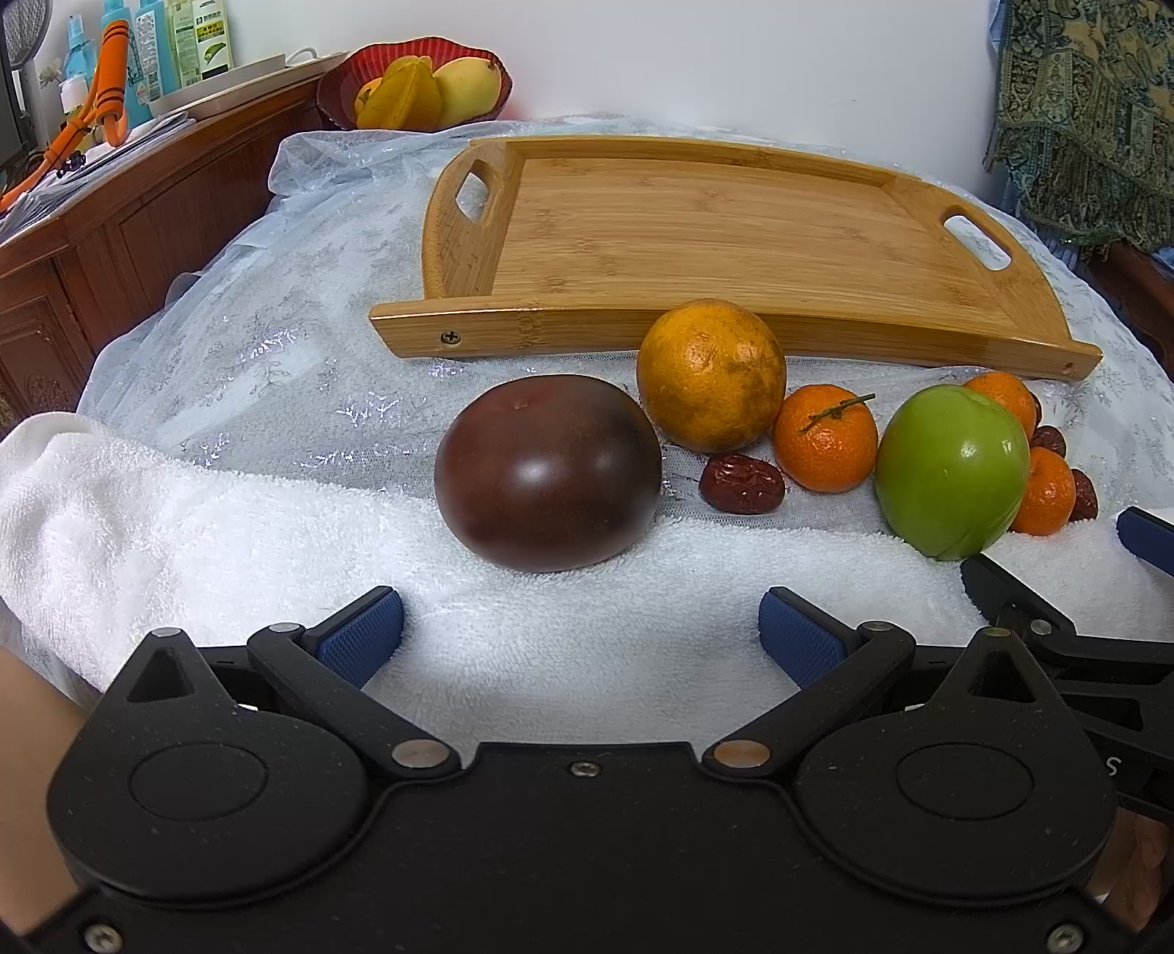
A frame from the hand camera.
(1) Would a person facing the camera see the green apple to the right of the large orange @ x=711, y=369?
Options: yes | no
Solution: no
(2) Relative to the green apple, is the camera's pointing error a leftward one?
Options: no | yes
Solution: yes
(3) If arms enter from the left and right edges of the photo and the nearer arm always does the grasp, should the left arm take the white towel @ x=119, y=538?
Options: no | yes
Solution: yes
